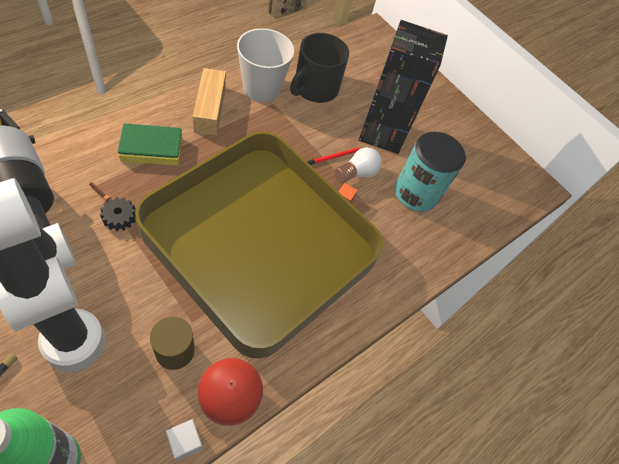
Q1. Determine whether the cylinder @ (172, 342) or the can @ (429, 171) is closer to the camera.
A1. The cylinder.

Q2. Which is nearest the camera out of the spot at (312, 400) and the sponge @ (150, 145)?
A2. The sponge @ (150, 145).

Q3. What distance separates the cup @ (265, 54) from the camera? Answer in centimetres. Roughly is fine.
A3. About 86 cm.

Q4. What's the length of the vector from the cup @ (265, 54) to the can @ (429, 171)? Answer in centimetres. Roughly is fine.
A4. About 36 cm.

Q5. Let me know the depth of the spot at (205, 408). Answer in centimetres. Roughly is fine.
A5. About 56 cm.

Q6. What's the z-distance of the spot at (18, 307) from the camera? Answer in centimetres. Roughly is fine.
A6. About 45 cm.

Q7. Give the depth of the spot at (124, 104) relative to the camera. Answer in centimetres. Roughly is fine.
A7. About 164 cm.

